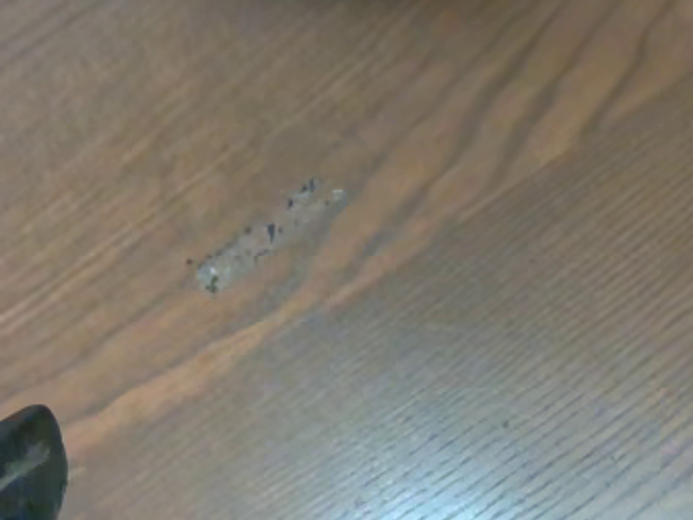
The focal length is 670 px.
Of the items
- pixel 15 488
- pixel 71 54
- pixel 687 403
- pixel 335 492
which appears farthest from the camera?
pixel 71 54

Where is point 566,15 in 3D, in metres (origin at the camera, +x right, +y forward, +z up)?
(0.101, 0.296, 0.112)

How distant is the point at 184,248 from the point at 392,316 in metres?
0.11

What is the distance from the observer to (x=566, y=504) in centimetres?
29.5

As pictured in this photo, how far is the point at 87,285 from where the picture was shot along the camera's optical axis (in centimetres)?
34.0

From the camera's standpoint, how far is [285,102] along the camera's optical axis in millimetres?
321

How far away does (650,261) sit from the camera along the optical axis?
28.8cm

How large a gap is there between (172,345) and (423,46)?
0.19 metres

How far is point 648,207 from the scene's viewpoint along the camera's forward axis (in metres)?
0.29

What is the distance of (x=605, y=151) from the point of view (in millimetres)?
292

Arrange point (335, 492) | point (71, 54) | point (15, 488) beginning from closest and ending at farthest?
point (15, 488) → point (335, 492) → point (71, 54)

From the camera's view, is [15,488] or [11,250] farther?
[11,250]

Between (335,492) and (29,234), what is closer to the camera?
(335,492)

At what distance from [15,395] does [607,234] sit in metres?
0.30

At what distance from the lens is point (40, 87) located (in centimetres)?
34.6

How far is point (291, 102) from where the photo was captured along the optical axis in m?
0.32

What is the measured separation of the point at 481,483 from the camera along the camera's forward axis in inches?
11.90

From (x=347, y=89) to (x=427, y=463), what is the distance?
17.7cm

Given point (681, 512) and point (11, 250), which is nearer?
point (681, 512)

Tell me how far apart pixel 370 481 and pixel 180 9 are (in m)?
0.24

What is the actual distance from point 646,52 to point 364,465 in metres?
0.23

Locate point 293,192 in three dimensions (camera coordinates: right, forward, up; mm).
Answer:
(-24, 320, 32)

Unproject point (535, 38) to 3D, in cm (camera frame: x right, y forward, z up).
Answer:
(8.7, 29.8, 10.2)
